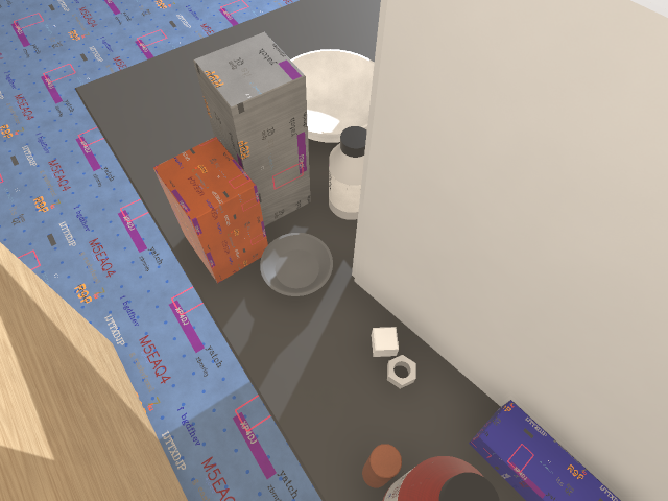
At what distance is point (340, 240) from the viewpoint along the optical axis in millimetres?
551

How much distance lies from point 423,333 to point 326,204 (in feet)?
0.630

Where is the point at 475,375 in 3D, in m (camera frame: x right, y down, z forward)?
(0.132, 0.117, 0.458)

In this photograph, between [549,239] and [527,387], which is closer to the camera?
[549,239]

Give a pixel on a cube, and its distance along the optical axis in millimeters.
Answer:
[384,341], 468 millimeters

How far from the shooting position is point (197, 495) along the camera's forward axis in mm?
1052

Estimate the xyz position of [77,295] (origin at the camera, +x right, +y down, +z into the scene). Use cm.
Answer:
(-67.2, 11.9, 128.2)

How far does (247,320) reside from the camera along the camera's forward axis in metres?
0.501

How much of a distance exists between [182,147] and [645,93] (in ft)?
1.751

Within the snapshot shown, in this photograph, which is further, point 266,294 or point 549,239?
point 266,294

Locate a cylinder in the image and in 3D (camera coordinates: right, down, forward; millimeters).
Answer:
(382, 466), at (35, 156, 355)

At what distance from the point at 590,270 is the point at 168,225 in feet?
1.442

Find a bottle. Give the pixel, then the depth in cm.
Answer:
(347, 172), 49.8 cm

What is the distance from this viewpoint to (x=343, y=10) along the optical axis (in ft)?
2.501

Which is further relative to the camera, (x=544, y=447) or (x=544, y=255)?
(x=544, y=447)

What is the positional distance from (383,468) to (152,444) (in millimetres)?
833

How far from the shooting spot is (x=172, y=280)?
1310mm

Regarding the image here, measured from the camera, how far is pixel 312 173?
599 mm

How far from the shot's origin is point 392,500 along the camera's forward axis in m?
0.346

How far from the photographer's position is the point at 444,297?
40.6 cm

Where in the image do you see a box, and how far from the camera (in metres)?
(261,119), 0.427 metres
